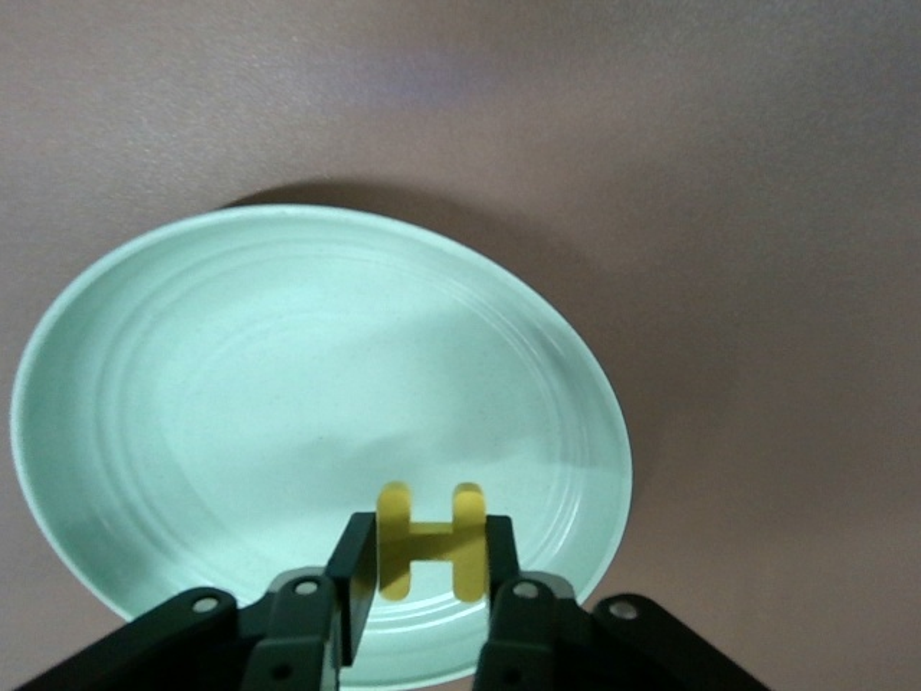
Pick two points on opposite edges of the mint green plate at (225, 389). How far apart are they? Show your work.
True size ≈ 18.3 cm
Edges: (11, 419), (612, 394)
Size in pixels = √((612 - 11)² + (419 - 394)²) = 602 px
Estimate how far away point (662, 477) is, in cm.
21.5
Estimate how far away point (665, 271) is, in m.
0.18
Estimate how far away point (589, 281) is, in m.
0.18
